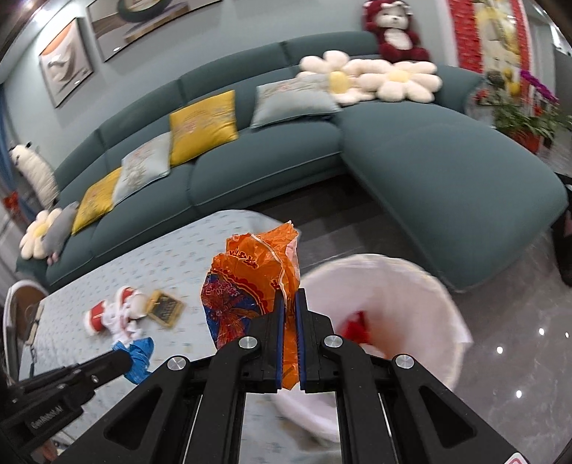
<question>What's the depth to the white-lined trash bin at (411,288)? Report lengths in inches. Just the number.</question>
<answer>11.3</answer>
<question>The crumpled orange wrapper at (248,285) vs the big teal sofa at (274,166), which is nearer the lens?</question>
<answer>crumpled orange wrapper</answer>
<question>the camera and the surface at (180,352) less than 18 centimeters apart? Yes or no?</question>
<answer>no</answer>
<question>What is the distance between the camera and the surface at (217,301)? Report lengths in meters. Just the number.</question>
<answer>0.147</answer>
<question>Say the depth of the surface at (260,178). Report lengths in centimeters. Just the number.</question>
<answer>91.0</answer>
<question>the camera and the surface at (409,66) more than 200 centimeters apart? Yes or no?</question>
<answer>no</answer>
